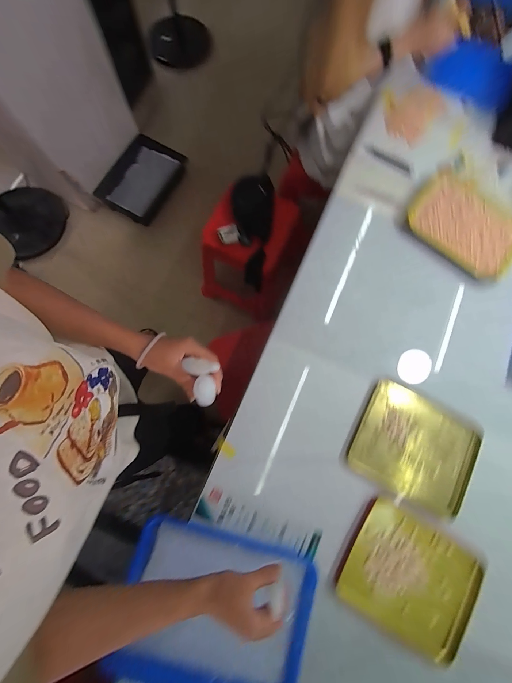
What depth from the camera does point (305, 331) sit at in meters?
0.60

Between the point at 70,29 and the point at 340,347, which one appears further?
the point at 70,29

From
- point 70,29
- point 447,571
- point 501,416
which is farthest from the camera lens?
point 70,29

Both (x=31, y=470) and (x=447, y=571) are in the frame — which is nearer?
(x=31, y=470)

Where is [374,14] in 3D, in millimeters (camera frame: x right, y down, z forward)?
(251, -695, 552)

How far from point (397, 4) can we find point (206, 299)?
1.06 meters

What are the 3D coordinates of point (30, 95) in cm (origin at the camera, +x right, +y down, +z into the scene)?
(-94.0, -102.3, 108.2)

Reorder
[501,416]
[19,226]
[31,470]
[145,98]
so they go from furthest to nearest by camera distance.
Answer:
[145,98]
[19,226]
[501,416]
[31,470]

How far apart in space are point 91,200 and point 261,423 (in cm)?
147.1

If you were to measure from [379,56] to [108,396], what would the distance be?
946 mm

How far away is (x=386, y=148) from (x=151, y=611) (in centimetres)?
97.0

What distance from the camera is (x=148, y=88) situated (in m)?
1.50

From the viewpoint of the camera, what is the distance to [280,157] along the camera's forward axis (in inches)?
36.33

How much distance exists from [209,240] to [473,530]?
41.94 inches

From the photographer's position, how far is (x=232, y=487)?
505mm

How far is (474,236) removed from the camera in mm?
616

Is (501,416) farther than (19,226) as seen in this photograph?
No

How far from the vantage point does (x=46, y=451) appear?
23.5 cm

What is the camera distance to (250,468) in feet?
1.64

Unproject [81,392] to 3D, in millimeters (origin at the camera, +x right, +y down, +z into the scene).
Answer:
(-190, 56, 283)

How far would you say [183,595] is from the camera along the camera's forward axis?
13.45 inches

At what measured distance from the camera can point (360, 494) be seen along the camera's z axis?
52.3cm

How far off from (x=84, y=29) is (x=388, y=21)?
120.1 cm
